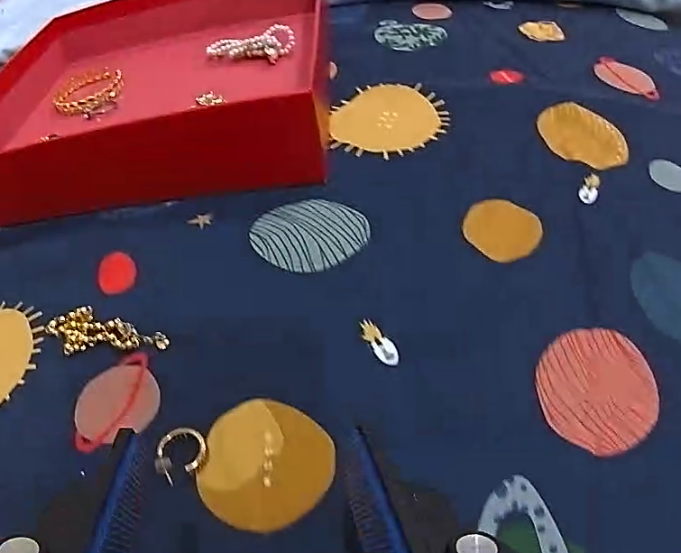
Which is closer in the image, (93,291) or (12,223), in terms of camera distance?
(93,291)

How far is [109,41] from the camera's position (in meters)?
0.43

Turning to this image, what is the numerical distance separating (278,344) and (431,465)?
0.237ft

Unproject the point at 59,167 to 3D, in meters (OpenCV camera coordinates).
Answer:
(-0.136, -0.056, 0.247)

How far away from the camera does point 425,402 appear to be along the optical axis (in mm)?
180

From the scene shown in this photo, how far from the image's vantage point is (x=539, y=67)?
326 mm

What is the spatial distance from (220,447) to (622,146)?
0.799 feet

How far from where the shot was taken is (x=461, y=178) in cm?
25.6

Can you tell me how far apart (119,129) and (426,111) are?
16.2cm

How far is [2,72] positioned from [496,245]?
0.36 metres

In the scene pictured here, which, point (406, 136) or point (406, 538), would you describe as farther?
point (406, 136)

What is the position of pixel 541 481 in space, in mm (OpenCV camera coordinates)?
(64, 61, 156)

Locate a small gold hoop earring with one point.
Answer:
[180,450]

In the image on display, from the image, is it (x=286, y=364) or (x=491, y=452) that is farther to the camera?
(x=286, y=364)

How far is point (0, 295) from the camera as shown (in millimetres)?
240

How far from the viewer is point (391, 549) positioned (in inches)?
3.17

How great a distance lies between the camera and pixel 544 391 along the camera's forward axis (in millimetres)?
177

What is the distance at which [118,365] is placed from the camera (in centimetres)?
20.4
